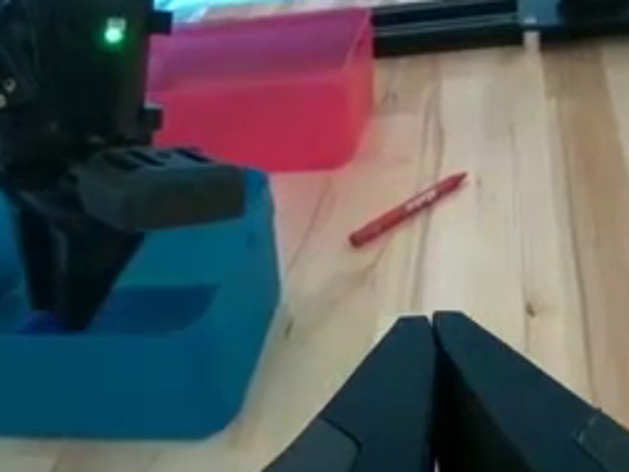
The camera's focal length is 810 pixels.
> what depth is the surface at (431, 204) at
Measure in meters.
0.466 m
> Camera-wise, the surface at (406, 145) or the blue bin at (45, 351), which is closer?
the blue bin at (45, 351)
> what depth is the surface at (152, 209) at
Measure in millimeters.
287 mm
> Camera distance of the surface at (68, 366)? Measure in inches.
13.0 in
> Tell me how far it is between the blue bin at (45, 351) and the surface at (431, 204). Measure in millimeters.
232 mm
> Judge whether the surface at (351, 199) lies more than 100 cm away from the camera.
no
